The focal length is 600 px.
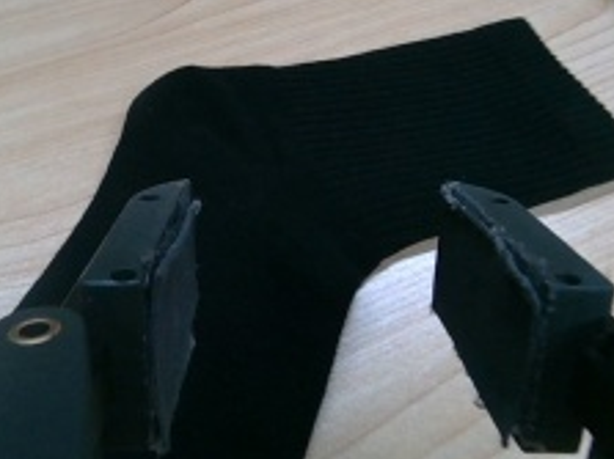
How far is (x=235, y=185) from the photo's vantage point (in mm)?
175

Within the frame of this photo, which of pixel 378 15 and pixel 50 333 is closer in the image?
pixel 50 333

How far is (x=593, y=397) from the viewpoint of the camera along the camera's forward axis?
2.98 inches

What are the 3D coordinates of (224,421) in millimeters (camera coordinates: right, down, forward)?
(-20, 45, 143)

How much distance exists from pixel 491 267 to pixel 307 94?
12.1 cm

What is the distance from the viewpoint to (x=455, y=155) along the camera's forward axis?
0.622 ft

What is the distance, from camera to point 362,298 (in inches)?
6.46

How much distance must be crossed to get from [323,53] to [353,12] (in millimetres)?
26

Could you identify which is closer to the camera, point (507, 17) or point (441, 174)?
point (441, 174)

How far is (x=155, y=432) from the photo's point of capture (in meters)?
0.077

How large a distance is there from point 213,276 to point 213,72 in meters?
0.074

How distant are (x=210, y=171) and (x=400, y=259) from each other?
0.061 meters

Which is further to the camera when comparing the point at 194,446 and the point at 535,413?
the point at 194,446

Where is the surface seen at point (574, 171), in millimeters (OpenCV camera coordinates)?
(82, -18, 192)

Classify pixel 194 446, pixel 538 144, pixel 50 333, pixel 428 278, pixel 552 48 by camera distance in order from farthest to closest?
1. pixel 552 48
2. pixel 538 144
3. pixel 428 278
4. pixel 194 446
5. pixel 50 333

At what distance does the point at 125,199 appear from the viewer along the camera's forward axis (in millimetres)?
170

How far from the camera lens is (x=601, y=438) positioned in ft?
0.240

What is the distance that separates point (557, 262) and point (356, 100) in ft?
0.416

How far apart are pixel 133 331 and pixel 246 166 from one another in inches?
4.36

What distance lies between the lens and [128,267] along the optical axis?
0.074 meters

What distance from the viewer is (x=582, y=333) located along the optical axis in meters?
0.076

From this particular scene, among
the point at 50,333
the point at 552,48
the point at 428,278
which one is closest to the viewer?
the point at 50,333

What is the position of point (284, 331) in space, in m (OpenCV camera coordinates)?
(-0.006, 0.026, 0.155)
